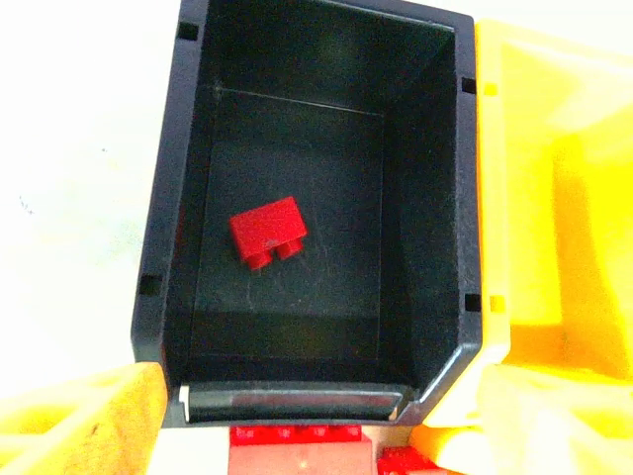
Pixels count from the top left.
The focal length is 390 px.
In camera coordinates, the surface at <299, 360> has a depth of 7.8 inches.
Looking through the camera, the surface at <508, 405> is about 3.2 inches away.
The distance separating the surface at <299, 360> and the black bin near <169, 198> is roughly 4.4 inches.
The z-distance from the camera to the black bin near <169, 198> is 5.0 inches.
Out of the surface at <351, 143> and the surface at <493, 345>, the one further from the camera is the surface at <351, 143>.
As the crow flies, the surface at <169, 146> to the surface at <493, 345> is 5.3 inches.
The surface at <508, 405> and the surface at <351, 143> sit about 6.9 inches from each other.
